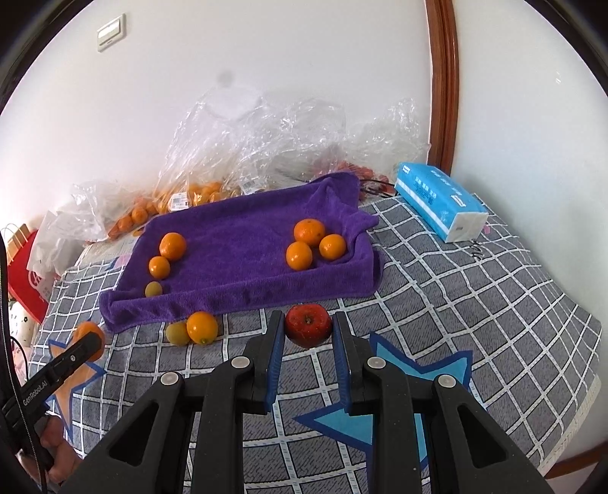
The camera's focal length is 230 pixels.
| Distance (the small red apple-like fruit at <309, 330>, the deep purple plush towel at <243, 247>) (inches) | 9.4 |
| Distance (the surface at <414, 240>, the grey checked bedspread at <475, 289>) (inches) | 4.2 |
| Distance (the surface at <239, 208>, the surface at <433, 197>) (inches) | 12.1 |
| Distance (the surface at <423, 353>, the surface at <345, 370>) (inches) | 6.1 |
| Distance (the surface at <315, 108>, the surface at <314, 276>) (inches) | 9.6 |
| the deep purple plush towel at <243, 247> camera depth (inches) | 12.7 |
